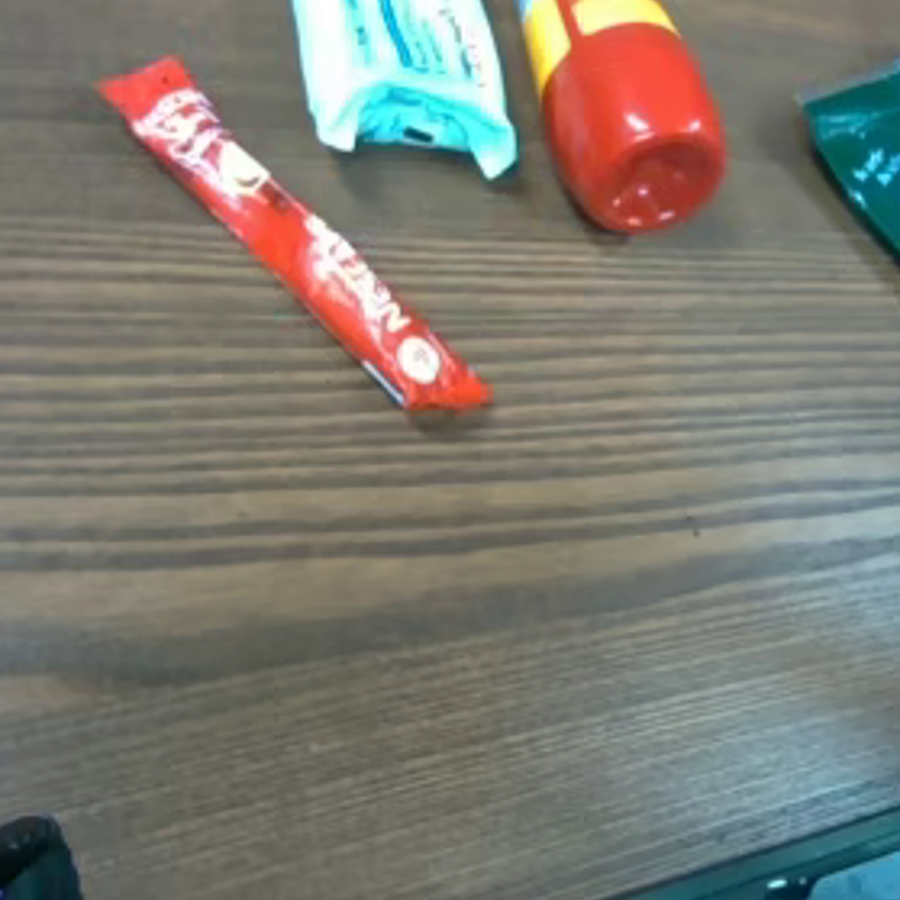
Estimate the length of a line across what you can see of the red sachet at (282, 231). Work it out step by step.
True span: about 14.7 cm
Opposite edges: (135, 76), (451, 408)
Apparent span = sqrt((451 - 135)^2 + (408 - 76)^2) = 458 px
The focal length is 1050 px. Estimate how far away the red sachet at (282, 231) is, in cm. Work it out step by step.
Distance = focal length * true span / apparent span = 1050 * 14.7 / 458 = 33.7 cm
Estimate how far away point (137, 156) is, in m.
0.34
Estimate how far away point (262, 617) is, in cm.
29.6
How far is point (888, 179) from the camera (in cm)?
46.5
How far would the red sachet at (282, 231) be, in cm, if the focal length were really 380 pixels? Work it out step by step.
Distance = focal length * true span / apparent span = 380 * 14.7 / 458 = 12.2 cm
